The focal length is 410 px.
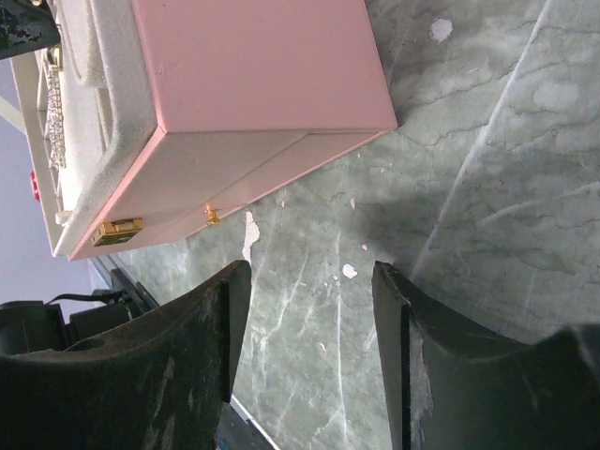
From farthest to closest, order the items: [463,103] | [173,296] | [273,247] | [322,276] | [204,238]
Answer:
[173,296] → [204,238] → [273,247] → [322,276] → [463,103]

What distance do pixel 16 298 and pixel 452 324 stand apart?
2.405 feet

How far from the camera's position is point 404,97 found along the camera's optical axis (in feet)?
0.430

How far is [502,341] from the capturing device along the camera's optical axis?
0.073m

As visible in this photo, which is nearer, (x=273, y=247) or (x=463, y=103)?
(x=463, y=103)

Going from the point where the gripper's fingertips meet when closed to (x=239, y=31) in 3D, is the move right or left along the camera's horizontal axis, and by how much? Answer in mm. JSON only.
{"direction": "left", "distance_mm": 20}

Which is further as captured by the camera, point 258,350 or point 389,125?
point 258,350

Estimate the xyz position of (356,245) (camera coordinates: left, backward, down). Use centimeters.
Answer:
(-2.3, -16.2, 0.8)

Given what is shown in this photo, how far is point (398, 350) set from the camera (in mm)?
94

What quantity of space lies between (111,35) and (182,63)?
0.015 m

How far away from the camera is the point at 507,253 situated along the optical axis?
0.111 meters

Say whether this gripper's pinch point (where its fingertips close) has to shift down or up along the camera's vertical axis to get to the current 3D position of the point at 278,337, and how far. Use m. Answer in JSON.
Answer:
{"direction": "down", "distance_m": 0.044}

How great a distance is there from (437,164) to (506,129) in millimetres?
24

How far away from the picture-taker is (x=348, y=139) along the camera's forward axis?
134 millimetres

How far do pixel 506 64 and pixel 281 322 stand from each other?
0.165 m

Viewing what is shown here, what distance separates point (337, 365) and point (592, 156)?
13.4 cm

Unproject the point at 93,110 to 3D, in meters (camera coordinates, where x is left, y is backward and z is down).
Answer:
(0.073, -0.148, -0.041)

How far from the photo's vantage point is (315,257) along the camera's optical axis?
0.608 feet

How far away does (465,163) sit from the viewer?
11.7 centimetres

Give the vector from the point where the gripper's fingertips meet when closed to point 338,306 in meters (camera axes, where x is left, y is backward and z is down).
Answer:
(-0.013, -0.028, 0.017)

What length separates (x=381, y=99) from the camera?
13.2cm

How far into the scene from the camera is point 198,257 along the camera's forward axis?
305mm

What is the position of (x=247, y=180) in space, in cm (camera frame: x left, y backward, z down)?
(2.0, -16.1, -1.7)

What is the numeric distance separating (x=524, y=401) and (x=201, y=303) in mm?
79

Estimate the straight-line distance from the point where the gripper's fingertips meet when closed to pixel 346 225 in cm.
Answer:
2.8

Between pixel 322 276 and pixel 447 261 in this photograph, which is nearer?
pixel 447 261

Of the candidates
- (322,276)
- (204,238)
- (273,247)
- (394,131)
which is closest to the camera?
(394,131)
